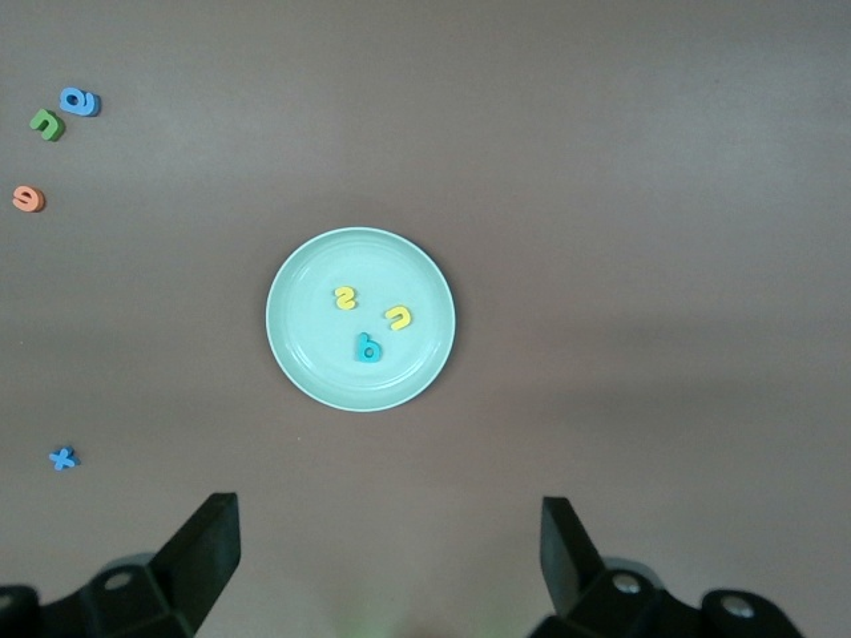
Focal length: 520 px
[request] If I wanted my jaws lined up with the blue plate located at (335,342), how far would I slide sideways? Use a full sentence.
[reply] The lateral shift required before the jaws line up with the blue plate is 8.7 centimeters to the left.
[request] if the hand moves 100 centimeters straight ahead, does it still fall short of the blue plate
True or false?
[reply] False
